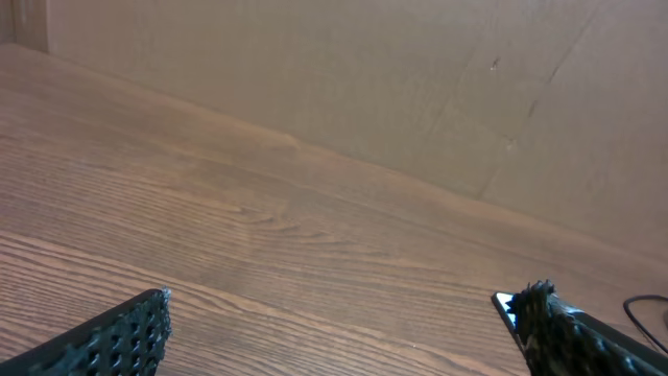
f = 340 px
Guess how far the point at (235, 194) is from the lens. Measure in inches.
16.4 inches
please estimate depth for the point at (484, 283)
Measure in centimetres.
43.0 centimetres
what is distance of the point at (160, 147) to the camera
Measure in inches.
17.7 inches
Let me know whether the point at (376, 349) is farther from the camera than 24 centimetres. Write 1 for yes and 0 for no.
1
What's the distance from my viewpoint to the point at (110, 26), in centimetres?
54.5 centimetres
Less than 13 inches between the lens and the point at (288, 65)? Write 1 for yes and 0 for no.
0
